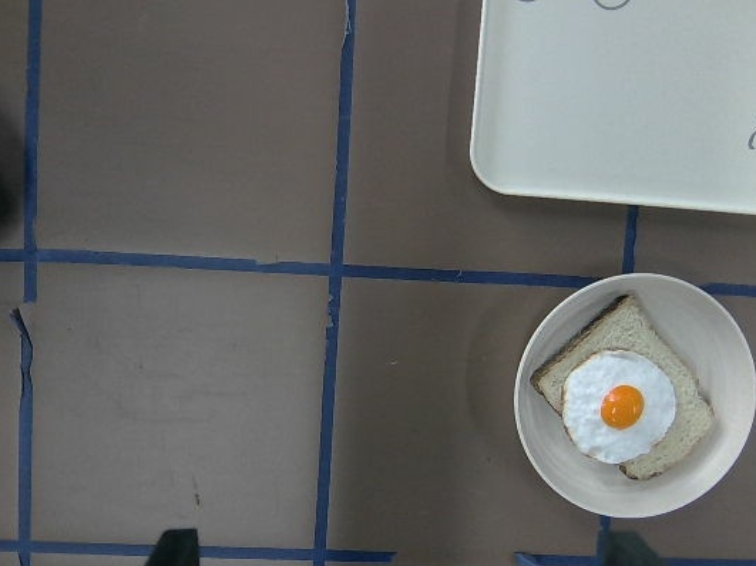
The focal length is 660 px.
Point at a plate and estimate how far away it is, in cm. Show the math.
Location: (689, 320)
Opposite edges: (635, 275), (635, 516)
Size in the image = 516 - 275 = 241 px
Actual size ≈ 19.7 cm
Distance from the camera = focal length · actual size / size in the image = 660 · 19.7 / 241 = 54.0 cm
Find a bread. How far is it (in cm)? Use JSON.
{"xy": [620, 327], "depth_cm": 52.8}
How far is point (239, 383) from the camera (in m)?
0.537
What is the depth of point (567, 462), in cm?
54.2
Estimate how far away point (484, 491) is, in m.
0.553
